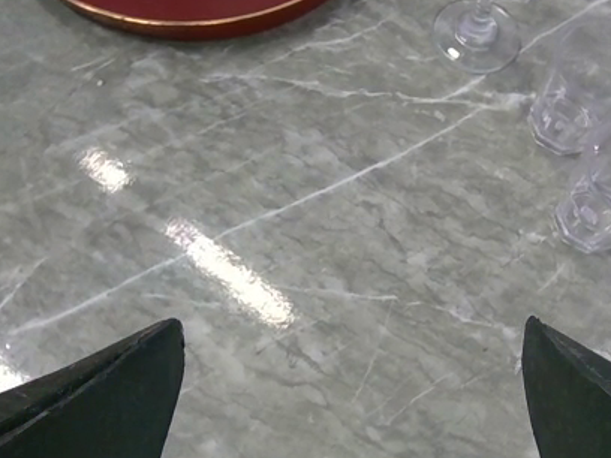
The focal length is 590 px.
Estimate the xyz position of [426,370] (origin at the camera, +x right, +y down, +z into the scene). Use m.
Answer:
(0.071, 0.083, 0.338)

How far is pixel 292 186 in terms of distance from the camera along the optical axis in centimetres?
38.6

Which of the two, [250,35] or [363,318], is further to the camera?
[250,35]

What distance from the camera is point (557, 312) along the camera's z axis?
348mm

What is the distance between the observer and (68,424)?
98 mm

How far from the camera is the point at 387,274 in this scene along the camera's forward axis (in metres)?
0.361

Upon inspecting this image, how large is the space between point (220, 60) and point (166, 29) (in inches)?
1.55

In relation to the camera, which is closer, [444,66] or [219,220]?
[219,220]

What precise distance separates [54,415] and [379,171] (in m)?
0.314

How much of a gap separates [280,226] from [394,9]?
0.625 ft

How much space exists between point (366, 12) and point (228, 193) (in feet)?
0.569

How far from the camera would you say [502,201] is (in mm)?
377

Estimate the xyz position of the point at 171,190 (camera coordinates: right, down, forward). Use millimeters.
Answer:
(-84, -24, 387)

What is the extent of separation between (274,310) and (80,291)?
11.6 cm

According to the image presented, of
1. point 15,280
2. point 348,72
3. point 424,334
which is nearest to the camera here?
point 424,334

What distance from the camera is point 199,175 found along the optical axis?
0.391 meters

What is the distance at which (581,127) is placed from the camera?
395 mm

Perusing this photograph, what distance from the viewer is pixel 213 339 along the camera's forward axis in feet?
1.148

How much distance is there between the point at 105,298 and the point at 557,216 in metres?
0.288

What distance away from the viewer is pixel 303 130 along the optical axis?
0.401 metres

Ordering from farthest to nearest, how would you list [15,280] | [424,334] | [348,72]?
[348,72]
[15,280]
[424,334]

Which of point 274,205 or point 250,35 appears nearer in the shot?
point 274,205

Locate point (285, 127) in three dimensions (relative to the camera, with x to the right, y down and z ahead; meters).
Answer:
(-0.013, -0.067, 0.402)
